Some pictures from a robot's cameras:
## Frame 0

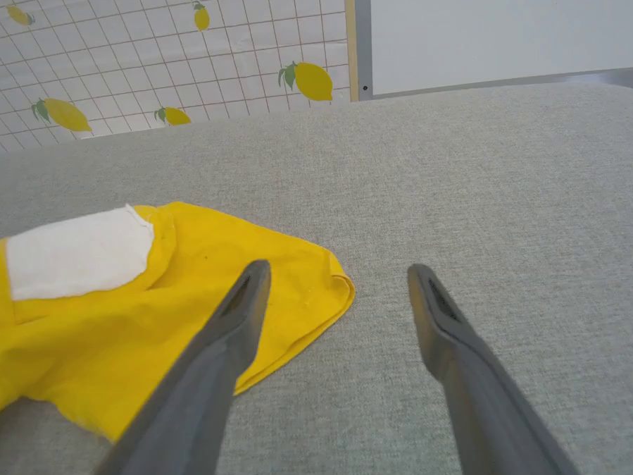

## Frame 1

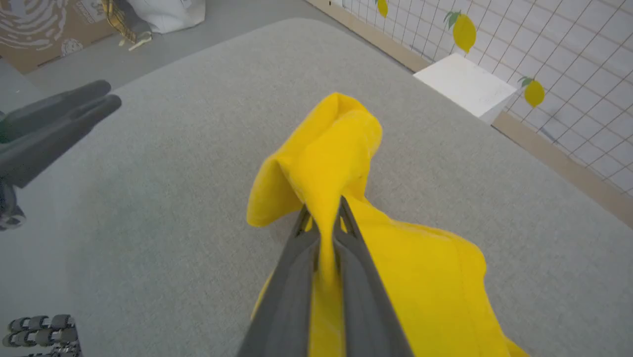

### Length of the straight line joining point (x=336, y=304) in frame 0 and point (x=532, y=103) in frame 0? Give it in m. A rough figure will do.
0.27 m

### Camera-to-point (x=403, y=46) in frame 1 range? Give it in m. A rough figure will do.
0.89 m

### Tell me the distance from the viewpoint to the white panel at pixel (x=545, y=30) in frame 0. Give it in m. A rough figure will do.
0.87 m

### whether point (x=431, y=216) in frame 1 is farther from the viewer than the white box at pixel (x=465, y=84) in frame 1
no

